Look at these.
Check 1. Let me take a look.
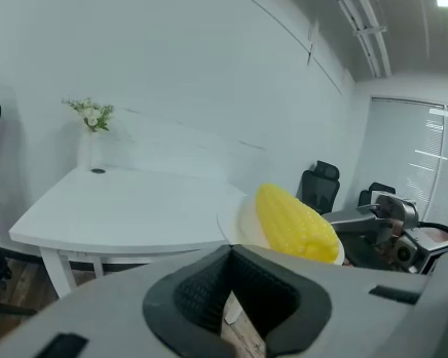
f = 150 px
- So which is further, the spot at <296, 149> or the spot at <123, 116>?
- From the camera's viewpoint, the farther of the spot at <296, 149> and the spot at <123, 116> is the spot at <296, 149>.
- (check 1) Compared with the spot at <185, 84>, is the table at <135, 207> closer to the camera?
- yes
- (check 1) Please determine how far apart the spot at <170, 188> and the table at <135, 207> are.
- The spot at <170, 188> and the table at <135, 207> are 25.1 centimeters apart.
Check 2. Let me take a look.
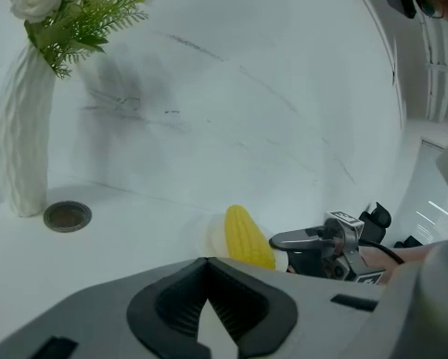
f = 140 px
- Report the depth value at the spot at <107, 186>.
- The distance between the camera and the spot at <107, 186> comes out to 22.2 centimeters.
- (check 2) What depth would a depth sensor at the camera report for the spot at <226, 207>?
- The scene depth at the spot at <226, 207> is 35.2 centimeters.
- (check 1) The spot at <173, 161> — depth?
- Looking through the camera, the spot at <173, 161> is about 91.3 centimeters away.
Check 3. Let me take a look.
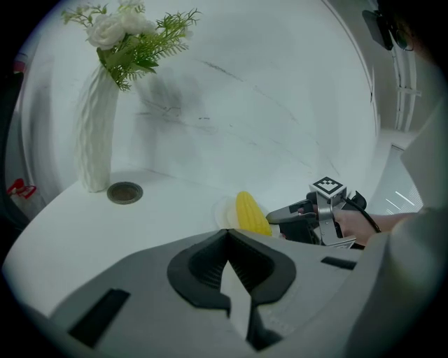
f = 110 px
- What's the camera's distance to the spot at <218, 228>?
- The distance between the camera and the spot at <218, 228> comes out to 18.5 centimeters.
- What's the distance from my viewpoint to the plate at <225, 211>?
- Seen from the camera, the plate at <225, 211> lies at a depth of 24.0 centimeters.
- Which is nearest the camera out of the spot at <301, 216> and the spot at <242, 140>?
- The spot at <301, 216> and the spot at <242, 140> differ in depth, and the closer of them is the spot at <301, 216>.
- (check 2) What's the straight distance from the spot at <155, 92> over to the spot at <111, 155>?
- The estimated distance from the spot at <111, 155> to the spot at <155, 92> is 14.2 centimeters.
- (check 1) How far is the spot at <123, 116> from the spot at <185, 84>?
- The Euclidean distance from the spot at <123, 116> to the spot at <185, 84> measures 38.9 centimeters.
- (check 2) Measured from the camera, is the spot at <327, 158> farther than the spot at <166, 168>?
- yes
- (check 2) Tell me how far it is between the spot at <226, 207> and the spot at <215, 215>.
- In the real scene, the spot at <226, 207> and the spot at <215, 215> are separated by 4.8 centimeters, point to point.
